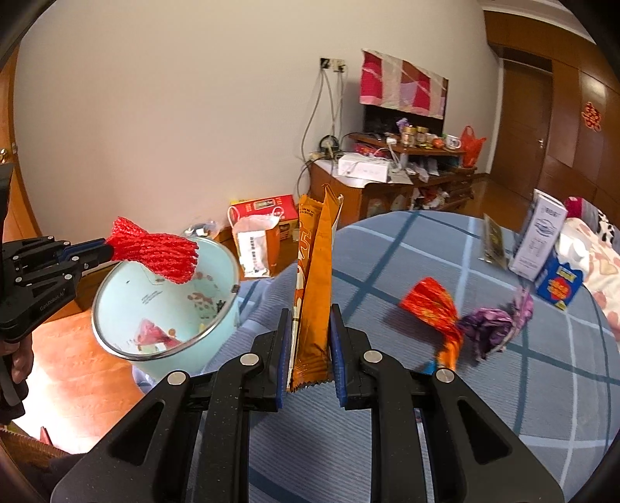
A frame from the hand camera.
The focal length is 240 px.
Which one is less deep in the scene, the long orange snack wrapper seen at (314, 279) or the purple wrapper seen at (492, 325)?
The long orange snack wrapper
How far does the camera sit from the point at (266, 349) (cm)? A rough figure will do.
8 centimetres
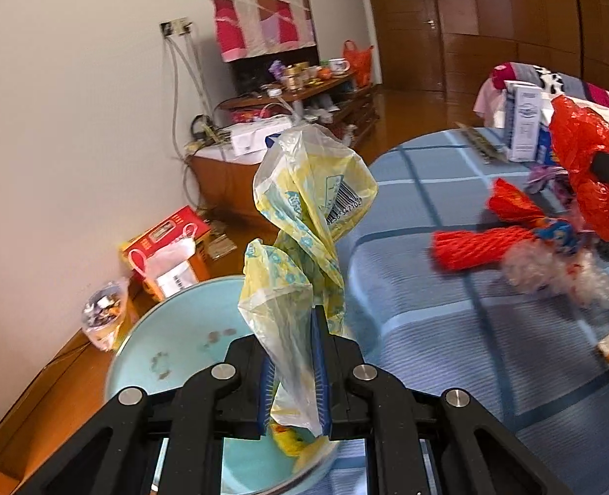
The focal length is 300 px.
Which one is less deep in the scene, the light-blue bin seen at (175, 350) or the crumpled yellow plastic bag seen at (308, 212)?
The crumpled yellow plastic bag
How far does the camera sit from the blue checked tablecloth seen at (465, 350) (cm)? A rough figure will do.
18 centimetres
